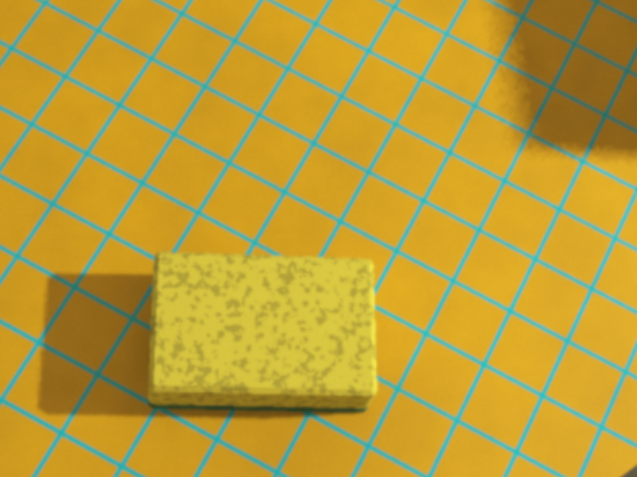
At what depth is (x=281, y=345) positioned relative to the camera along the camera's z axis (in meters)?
0.59

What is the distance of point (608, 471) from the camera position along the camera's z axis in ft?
2.02

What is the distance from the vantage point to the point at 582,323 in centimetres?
63.9

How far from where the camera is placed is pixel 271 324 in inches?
23.29

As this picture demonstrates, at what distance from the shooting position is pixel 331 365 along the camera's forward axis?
1.930 feet

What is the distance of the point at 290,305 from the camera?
0.60m

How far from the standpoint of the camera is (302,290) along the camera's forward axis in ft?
1.97

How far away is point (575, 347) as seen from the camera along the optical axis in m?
0.64

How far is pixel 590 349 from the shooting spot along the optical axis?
0.64m
